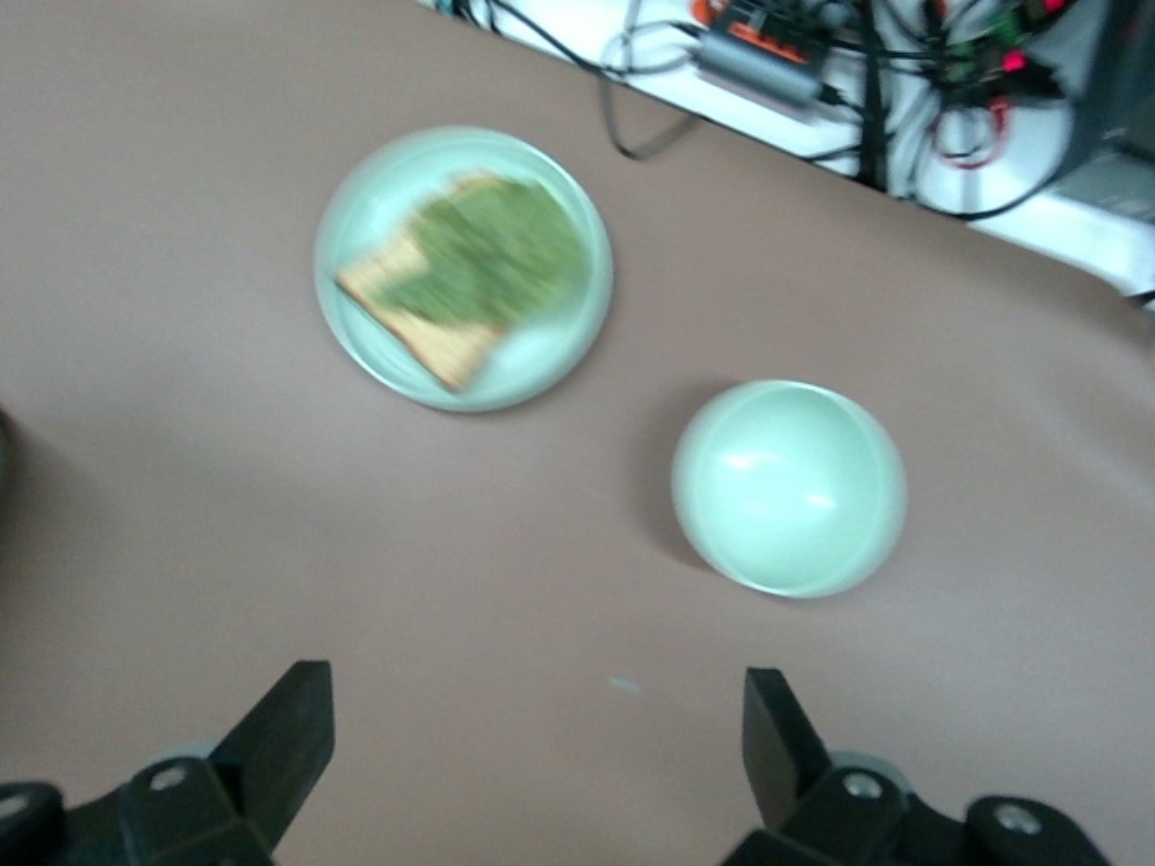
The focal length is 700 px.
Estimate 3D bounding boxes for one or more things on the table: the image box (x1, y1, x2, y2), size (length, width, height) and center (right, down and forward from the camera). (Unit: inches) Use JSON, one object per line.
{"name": "mint green bowl", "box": [671, 381, 906, 597], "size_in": [5.6, 5.3, 1.9], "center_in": [5.5, 1.5, 18.5]}
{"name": "mint green plate", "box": [314, 128, 614, 411], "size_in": [8.4, 8.0, 0.8], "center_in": [-3.2, -4.7, 19.9]}

